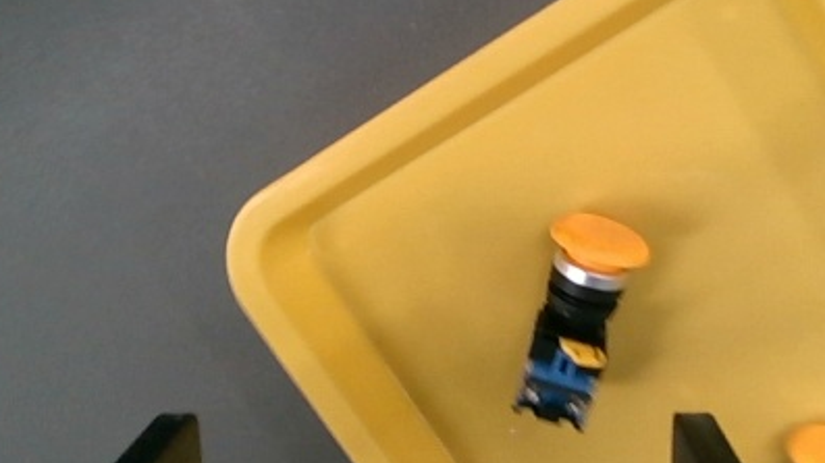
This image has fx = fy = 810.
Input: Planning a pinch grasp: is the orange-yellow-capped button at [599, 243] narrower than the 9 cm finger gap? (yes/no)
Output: Yes.
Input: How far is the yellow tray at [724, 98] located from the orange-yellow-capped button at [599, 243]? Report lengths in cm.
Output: Approximately 7.4 cm.
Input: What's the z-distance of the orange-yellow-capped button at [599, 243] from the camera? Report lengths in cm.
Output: Approximately 30.3 cm.
